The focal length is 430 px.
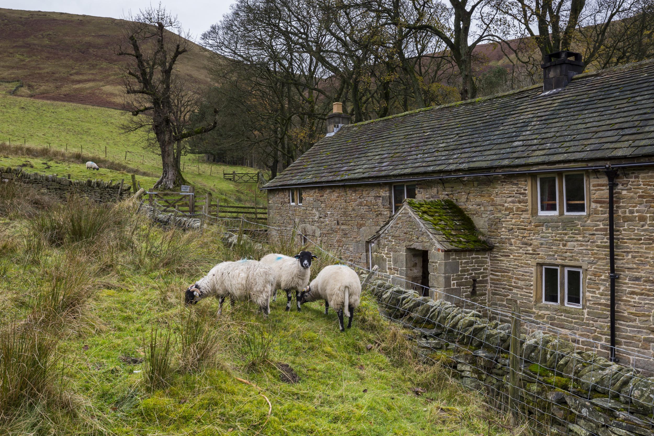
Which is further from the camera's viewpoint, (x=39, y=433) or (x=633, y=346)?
(x=633, y=346)

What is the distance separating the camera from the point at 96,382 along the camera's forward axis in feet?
13.9

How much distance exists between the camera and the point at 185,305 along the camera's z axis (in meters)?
6.09

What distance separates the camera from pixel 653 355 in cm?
944

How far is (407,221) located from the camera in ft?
42.4

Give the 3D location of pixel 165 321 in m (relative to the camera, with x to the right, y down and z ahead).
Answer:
(-2.23, 1.43, 5.90)

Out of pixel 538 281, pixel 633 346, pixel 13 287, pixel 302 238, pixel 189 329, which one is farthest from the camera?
pixel 302 238

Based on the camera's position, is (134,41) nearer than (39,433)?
No

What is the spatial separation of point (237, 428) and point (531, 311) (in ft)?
32.6

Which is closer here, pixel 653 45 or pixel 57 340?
pixel 57 340

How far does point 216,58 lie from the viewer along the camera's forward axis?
30953 mm

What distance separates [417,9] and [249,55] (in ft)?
36.4

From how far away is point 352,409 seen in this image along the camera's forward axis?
4.84 metres

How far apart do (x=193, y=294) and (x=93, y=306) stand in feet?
4.28

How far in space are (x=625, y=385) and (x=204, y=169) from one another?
48.0 metres

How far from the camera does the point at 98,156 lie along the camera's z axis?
3506cm

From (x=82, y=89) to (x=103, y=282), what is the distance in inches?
2860

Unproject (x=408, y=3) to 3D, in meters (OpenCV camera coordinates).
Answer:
(5.05, -13.26, 26.36)

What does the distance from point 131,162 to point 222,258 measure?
33542 millimetres

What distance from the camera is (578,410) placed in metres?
5.56

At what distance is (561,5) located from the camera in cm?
2245

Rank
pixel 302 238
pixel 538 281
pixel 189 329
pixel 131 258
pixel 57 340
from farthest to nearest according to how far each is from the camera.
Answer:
1. pixel 302 238
2. pixel 538 281
3. pixel 131 258
4. pixel 189 329
5. pixel 57 340

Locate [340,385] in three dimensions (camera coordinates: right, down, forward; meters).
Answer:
(0.18, 2.15, 5.48)
